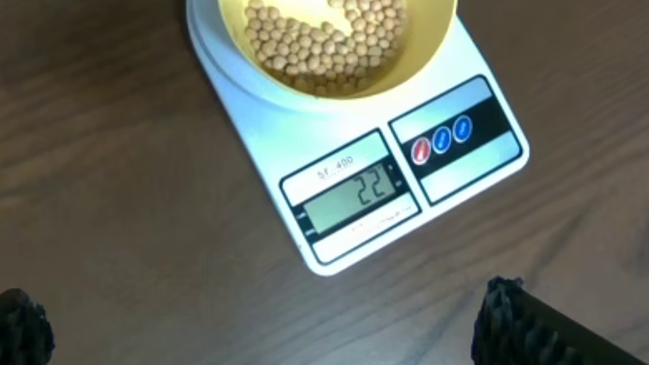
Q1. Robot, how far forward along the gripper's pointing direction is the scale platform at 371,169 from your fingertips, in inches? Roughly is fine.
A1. 8

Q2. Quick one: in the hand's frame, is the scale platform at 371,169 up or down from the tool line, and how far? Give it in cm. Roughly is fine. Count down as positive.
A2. +9

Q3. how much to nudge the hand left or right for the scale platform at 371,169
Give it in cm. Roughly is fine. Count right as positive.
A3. +6

